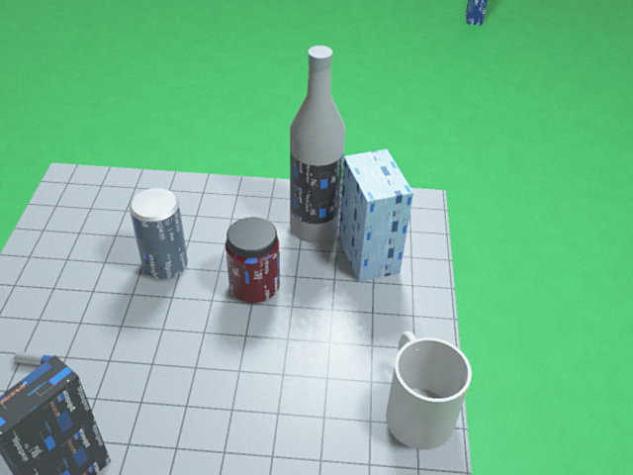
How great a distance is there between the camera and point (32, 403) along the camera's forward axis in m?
0.63

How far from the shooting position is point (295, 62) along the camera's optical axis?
2.68 metres

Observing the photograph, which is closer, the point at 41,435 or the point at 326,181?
the point at 41,435

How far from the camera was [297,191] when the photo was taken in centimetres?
98.0

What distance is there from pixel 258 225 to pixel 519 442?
954 millimetres

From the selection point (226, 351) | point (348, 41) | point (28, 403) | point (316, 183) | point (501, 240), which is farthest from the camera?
point (348, 41)

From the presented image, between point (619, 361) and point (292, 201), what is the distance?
1.12m

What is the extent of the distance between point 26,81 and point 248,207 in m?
1.82

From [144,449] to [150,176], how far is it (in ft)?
1.64

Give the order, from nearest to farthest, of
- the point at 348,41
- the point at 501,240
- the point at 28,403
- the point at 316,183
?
the point at 28,403 → the point at 316,183 → the point at 501,240 → the point at 348,41

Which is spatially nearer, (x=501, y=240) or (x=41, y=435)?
(x=41, y=435)

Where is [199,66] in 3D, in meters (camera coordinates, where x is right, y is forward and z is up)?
(-0.454, 2.640, 0.660)

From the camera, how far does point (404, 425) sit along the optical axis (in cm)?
78.0

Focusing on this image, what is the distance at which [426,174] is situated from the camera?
2208mm

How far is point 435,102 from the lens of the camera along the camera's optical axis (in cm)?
250.9

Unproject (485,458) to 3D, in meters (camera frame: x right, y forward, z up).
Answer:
(0.373, 1.508, -0.489)

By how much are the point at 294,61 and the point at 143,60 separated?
58.6 cm

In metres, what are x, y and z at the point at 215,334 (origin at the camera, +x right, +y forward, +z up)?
(-0.135, 0.910, -0.130)

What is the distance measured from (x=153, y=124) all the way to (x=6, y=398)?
183.2cm

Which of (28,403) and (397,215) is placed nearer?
(28,403)

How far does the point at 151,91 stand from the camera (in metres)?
2.51

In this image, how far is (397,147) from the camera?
230.6cm

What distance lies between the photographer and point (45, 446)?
2.197 ft
